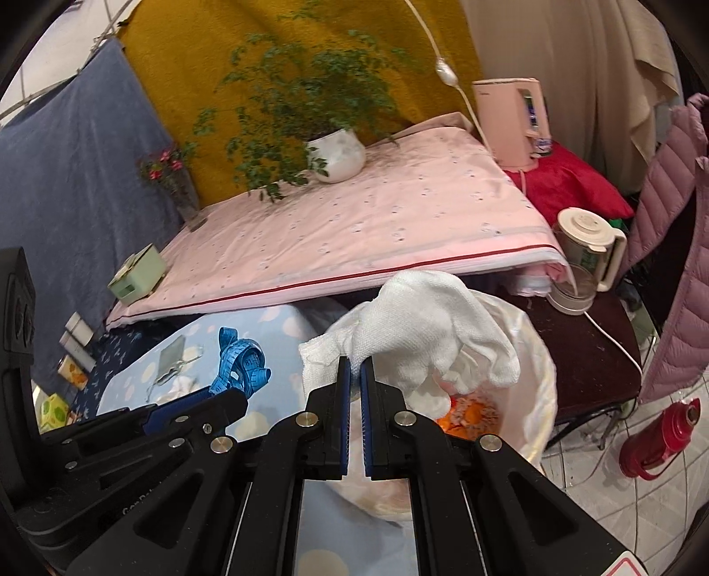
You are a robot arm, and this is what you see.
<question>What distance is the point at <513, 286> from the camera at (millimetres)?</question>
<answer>344 millimetres</answer>
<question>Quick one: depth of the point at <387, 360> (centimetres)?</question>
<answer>12.9 centimetres</answer>
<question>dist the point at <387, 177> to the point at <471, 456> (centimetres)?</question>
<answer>63.3 centimetres</answer>
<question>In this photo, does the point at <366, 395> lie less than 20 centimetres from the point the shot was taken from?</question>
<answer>Yes</answer>
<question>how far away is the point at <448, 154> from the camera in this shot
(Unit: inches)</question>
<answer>23.6 inches</answer>
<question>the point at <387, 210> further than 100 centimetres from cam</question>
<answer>No</answer>
